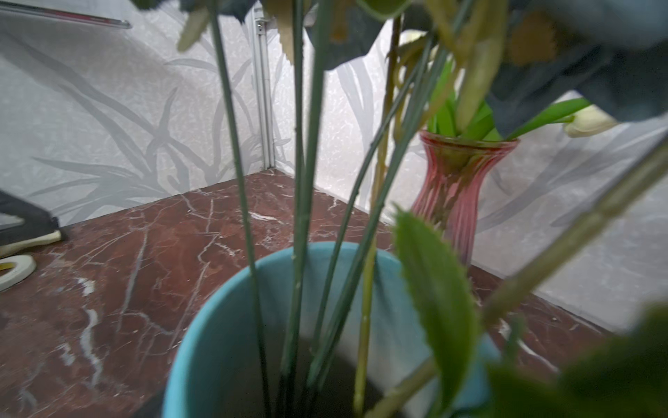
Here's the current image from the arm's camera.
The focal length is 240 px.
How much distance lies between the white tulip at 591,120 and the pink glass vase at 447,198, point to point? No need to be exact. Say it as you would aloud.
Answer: fourteen centimetres
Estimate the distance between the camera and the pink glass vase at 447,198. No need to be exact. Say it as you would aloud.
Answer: twenty-eight centimetres
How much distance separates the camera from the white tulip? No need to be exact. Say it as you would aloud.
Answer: twenty-two centimetres
